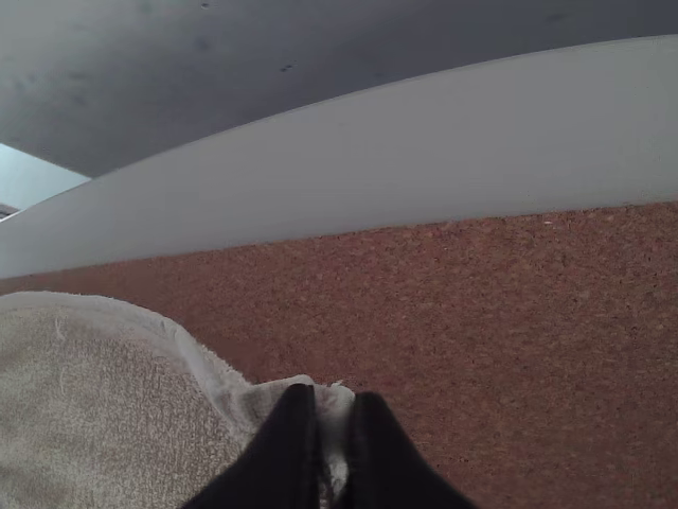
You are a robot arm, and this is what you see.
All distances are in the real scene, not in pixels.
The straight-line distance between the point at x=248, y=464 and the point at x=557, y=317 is 10.8 cm.
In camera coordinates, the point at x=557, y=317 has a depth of 14.7 cm.
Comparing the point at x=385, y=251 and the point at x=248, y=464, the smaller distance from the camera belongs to the point at x=248, y=464.
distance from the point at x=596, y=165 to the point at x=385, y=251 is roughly 7.5 cm
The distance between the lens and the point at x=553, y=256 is 15.1 cm.
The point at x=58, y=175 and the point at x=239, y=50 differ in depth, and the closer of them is the point at x=239, y=50.
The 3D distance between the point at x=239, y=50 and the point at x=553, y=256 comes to 55.6 cm.
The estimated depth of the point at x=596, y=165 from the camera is 17.1 cm.
